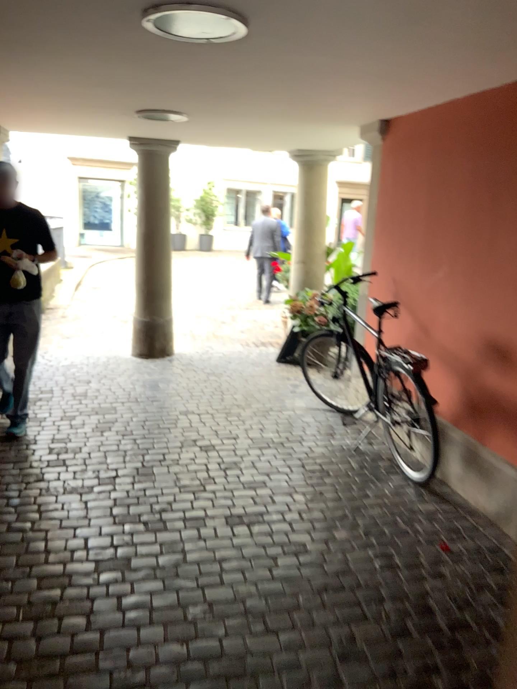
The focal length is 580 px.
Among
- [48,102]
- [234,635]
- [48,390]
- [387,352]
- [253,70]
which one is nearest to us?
[234,635]

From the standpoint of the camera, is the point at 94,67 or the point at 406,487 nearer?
the point at 94,67

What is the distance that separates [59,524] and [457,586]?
1784 millimetres

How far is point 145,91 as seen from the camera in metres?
3.32

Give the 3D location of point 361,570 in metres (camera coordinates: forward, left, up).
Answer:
(2.45, -0.44, -0.99)

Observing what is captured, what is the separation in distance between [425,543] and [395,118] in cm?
278

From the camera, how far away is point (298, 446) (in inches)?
148

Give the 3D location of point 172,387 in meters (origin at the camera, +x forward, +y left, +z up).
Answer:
(4.93, 0.73, -0.43)

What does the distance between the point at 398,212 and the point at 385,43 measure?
186 centimetres

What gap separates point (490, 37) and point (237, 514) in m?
2.30

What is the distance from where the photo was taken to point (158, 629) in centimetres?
202

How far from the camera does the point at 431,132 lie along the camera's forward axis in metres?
3.57

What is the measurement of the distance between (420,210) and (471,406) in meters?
1.32

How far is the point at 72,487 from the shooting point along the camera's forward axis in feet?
10.0

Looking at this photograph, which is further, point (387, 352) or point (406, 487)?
point (387, 352)

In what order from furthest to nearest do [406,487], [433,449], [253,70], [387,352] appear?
[387,352] > [406,487] > [433,449] > [253,70]

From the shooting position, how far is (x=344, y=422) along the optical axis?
4.31 metres

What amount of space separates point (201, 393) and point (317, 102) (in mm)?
2477

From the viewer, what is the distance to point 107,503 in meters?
2.91

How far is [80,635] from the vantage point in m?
1.97

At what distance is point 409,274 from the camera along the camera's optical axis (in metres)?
3.84

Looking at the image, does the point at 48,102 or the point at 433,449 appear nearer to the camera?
the point at 433,449

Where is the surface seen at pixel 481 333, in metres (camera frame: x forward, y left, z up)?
(3.03, -1.18, 0.02)
